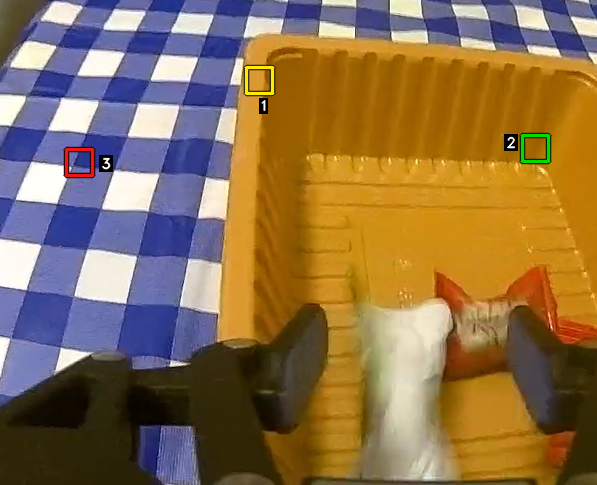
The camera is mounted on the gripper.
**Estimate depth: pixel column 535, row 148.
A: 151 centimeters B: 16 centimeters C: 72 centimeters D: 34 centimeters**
D

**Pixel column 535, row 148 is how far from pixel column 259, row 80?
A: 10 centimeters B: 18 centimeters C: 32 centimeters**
B

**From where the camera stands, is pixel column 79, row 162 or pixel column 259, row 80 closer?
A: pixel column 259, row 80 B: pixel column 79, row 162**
A

